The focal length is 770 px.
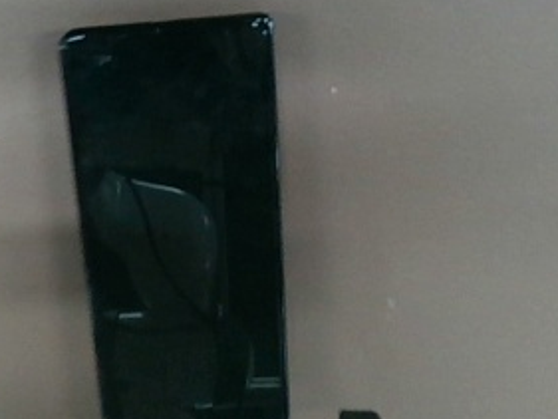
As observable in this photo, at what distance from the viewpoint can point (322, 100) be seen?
0.898ft

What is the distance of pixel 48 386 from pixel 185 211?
0.311ft

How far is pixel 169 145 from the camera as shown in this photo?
259 mm

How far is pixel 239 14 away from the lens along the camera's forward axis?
248 mm

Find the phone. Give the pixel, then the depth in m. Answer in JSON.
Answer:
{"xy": [175, 257], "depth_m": 0.275}

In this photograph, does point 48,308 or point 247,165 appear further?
point 48,308

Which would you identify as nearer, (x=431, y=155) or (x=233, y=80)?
(x=233, y=80)

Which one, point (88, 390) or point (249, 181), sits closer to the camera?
point (249, 181)

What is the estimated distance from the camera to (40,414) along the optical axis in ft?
0.99

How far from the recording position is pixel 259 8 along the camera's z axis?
259 mm

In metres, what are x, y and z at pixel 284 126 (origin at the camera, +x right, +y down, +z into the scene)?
(0.002, -0.030, 0.275)

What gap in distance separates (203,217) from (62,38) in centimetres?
7.8

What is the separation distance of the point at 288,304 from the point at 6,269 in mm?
107

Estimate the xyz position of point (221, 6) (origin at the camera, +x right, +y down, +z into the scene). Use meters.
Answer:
(-0.020, -0.069, 0.256)

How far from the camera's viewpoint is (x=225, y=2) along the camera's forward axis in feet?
0.84

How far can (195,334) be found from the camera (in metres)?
0.29

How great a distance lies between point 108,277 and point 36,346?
47 millimetres

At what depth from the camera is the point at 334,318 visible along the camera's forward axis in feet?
1.00
